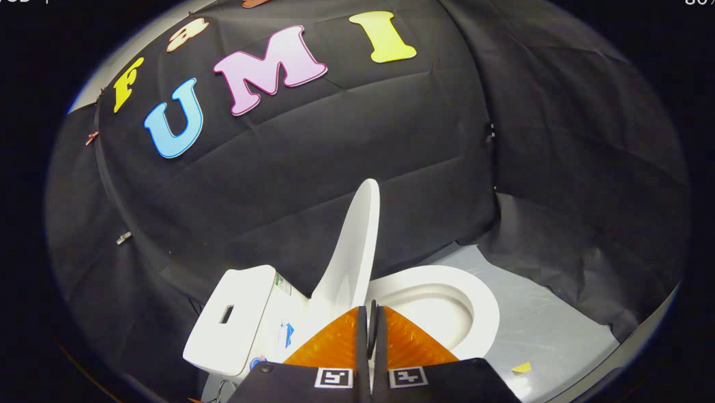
Question: Checking: how far is pixel (229, 238) from my camera right now? Report lengths in cm.
Answer: Its depth is about 81.6cm.

Question: How much larger is the depth of pixel (462, 102) than that of the seat seen at (475, 309)? Report lengths in cm.
Answer: It's 34.3cm deeper.

Question: please estimate depth for the tank seen at (237, 318)
Report lengths in cm.
Answer: 34.5cm, roughly.

Question: what depth is pixel (303, 274) at
Report lengths in cm.
Answer: Pixel (303, 274) sits about 91.5cm away.

Question: Could you work out the distance between the seat seen at (475, 309) and the tank seen at (237, 318)? Report lengths in cm.
Answer: About 48.6cm.

Question: Does pixel (218, 140) sit beyond the 40cm mark from the camera? Yes or no?
Answer: yes

Question: From where this photo was taken, how far away is pixel (415, 302)? Report lengths in cm.
Answer: Its depth is about 48.5cm.

Question: What's the as-the-crow-flies distance from pixel (229, 238) to pixel (369, 121)? Report lengths in cm.
Answer: Best guess: 75.2cm.

